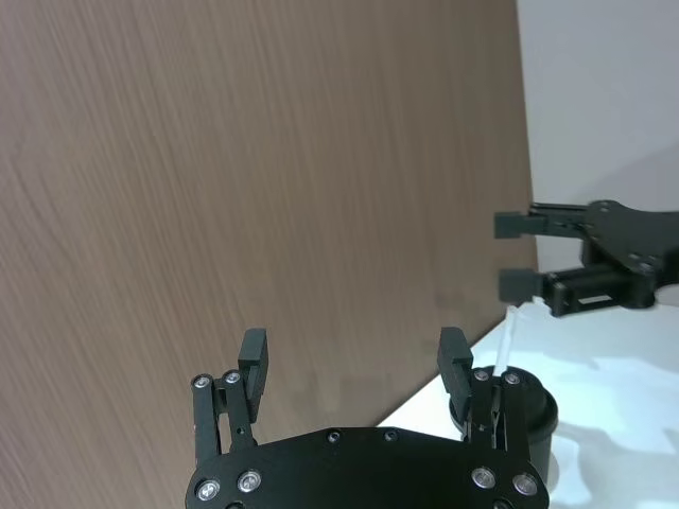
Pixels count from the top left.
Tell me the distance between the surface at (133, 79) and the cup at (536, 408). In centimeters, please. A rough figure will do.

40 centimeters

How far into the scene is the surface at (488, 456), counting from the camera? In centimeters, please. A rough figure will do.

12 centimeters

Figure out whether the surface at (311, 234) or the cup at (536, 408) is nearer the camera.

the cup at (536, 408)

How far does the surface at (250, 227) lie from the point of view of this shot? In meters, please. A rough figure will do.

0.38 meters

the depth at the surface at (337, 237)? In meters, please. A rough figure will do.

0.45 meters

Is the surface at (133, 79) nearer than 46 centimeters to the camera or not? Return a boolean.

true

